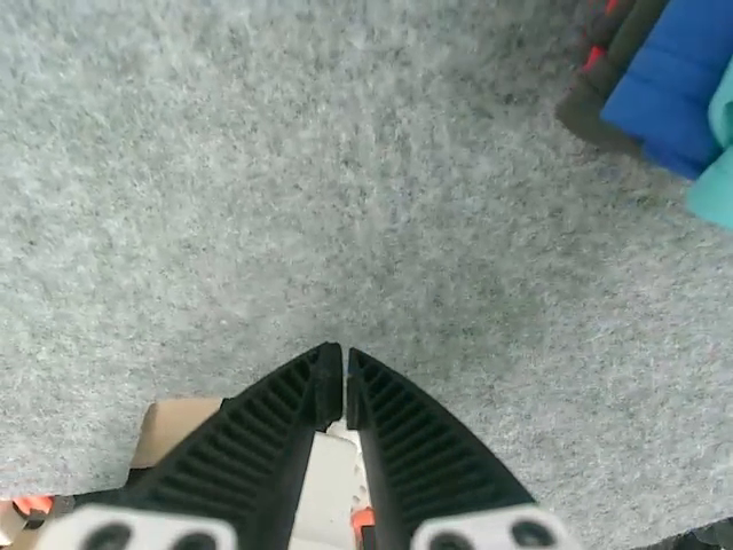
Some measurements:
farther target (the spot at pixel (155, 234), the spot at pixel (175, 402)) ... The spot at pixel (175, 402).
range to the spot at pixel (270, 193) ... 7.3 in.
the spot at pixel (487, 252) camera depth ... 7.6 in.
the spot at pixel (444, 49) depth ... 6.1 in.
the spot at pixel (18, 454) camera range ... 10.3 in.
point-to-point distance the spot at pixel (590, 139)–the spot at pixel (175, 402) ... 8.3 in.
